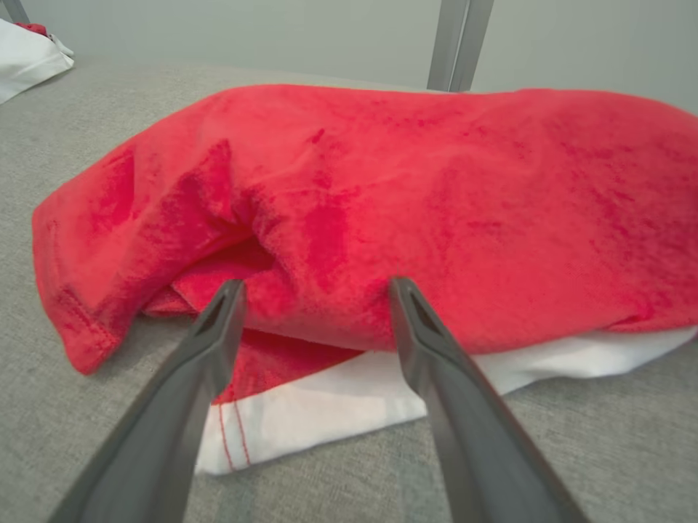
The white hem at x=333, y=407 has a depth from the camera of 13 centimetres.
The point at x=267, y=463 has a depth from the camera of 12 centimetres.
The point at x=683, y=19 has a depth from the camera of 49 centimetres.
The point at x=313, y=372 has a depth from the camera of 13 centimetres.
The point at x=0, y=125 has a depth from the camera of 27 centimetres.
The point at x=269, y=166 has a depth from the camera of 12 centimetres.
